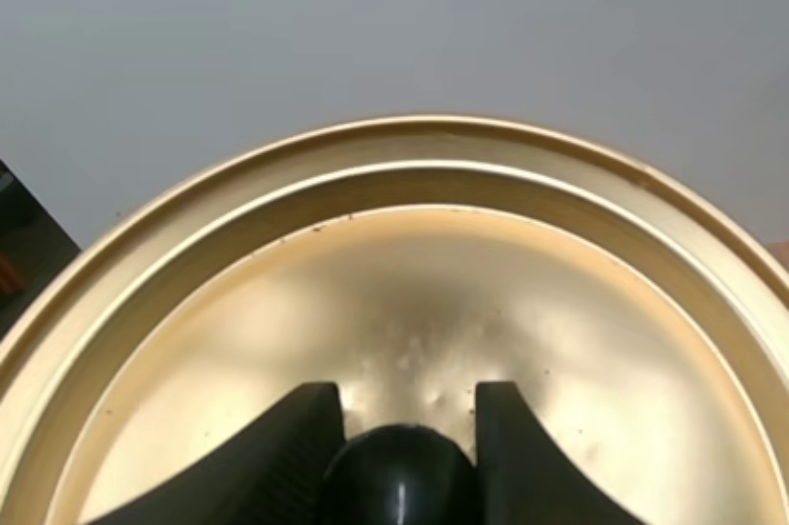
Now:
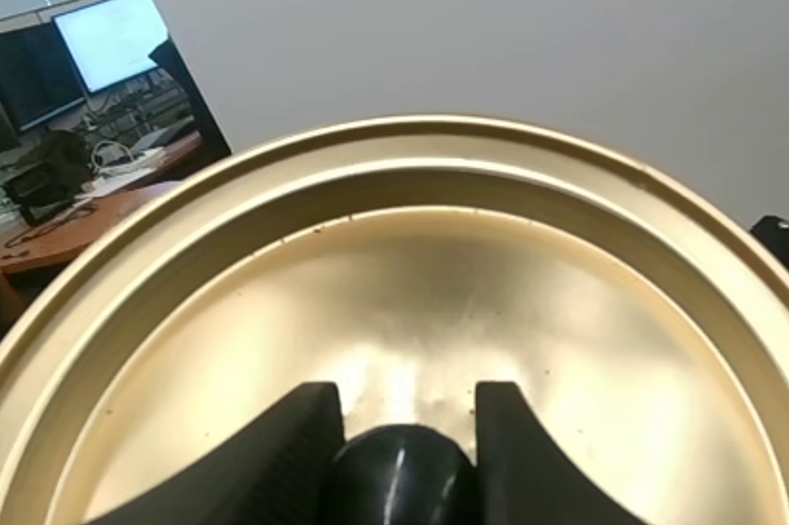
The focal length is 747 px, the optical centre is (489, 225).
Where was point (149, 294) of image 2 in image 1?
moved
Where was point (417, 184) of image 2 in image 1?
moved
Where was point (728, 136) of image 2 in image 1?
[579, 24]
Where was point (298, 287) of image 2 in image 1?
moved
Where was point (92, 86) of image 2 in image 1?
out of view
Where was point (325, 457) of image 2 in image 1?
on the gripper
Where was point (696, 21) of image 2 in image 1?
out of view
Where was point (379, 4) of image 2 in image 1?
out of view
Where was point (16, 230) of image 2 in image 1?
out of view
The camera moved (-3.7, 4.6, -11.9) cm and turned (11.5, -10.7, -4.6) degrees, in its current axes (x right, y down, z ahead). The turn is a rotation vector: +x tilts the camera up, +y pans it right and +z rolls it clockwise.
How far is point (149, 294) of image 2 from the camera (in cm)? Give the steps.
Same point in image 1: it moved, so can't triangulate
Estimated depth ≈ 15.1 cm
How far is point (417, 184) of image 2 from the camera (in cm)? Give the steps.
Same point in image 1: it moved, so can't triangulate
Estimated depth ≈ 16.1 cm
